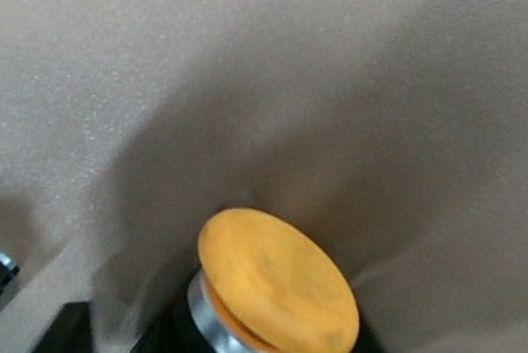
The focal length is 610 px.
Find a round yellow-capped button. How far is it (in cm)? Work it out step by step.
Location: (267, 271)
Edge pixels: (209, 222), (351, 348)
Size in the image = sqrt((351 - 209)^2 + (348 - 222)^2) = 190 px
Physical size ≈ 3.7 cm
Distance = focal length * physical size / size in the image = 610 * 3.7 / 190 = 11.9 cm
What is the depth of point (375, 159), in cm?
13.6
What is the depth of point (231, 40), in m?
0.135
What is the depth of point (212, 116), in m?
0.140
